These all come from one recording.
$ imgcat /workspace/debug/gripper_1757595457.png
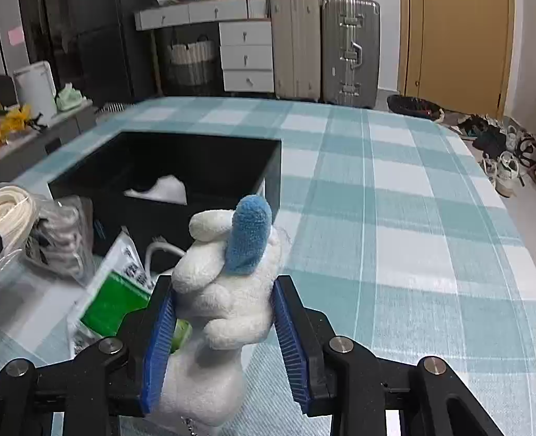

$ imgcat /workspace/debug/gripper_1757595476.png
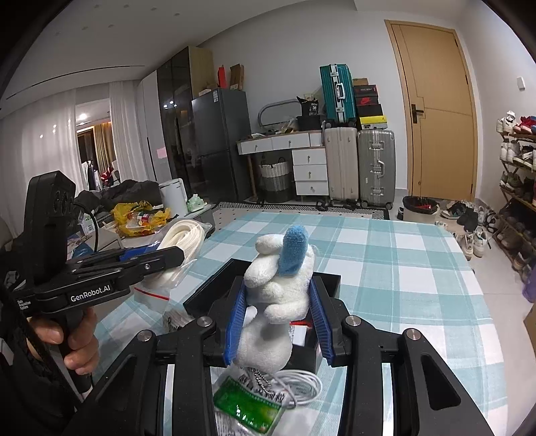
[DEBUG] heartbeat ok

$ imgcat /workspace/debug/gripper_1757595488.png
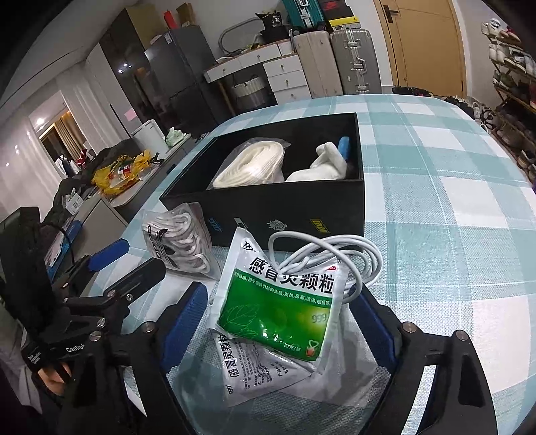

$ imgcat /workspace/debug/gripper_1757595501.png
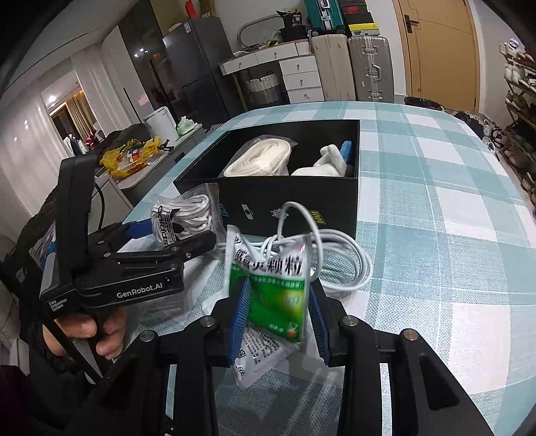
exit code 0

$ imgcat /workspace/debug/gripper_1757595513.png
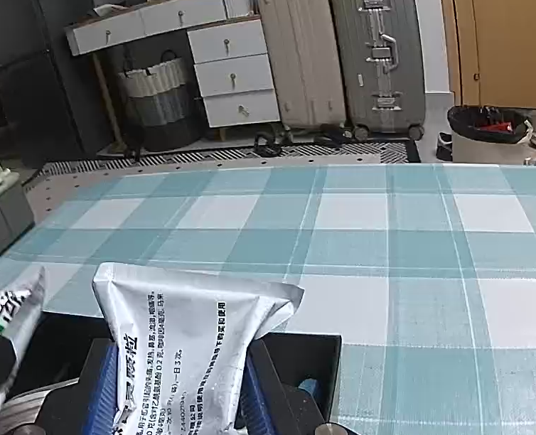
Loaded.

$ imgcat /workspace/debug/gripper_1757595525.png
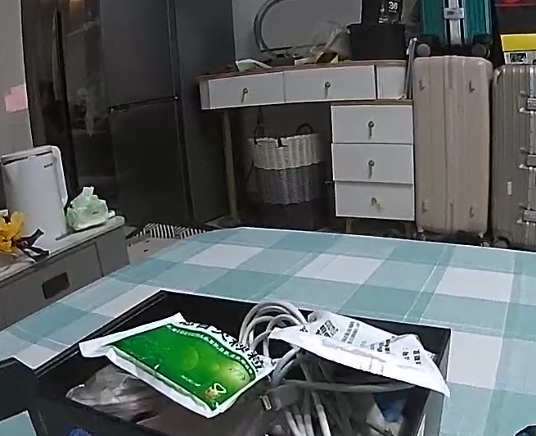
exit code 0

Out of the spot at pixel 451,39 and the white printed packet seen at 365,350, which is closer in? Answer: The white printed packet seen at 365,350
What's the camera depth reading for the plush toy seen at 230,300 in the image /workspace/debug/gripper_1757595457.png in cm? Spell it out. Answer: Ten centimetres
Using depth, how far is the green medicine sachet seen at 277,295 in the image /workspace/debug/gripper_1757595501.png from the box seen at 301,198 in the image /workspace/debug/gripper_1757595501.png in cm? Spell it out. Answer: Seven centimetres
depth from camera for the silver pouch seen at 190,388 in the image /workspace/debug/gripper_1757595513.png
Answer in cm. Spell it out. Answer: Eleven centimetres
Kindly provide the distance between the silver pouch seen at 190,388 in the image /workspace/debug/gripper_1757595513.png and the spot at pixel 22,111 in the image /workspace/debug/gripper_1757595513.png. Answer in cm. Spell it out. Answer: Two hundred fifty-three centimetres
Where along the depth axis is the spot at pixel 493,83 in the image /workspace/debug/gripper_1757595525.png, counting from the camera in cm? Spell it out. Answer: One hundred seventy-one centimetres
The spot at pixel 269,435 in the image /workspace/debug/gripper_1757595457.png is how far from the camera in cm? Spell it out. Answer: Fifteen centimetres
